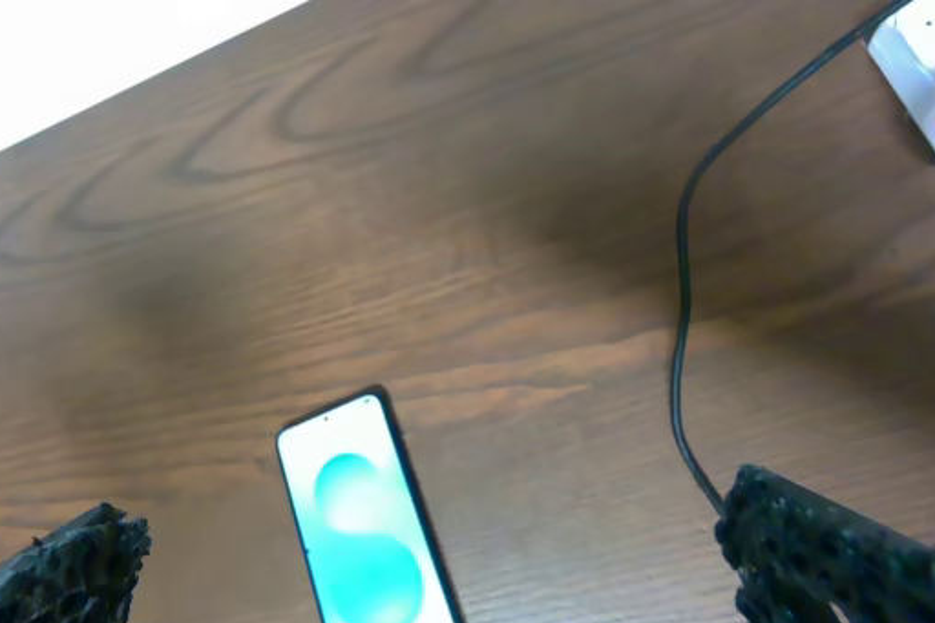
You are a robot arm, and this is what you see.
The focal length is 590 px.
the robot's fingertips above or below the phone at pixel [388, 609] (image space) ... Above
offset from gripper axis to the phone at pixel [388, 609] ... Left by 1.0 cm, down by 20.1 cm
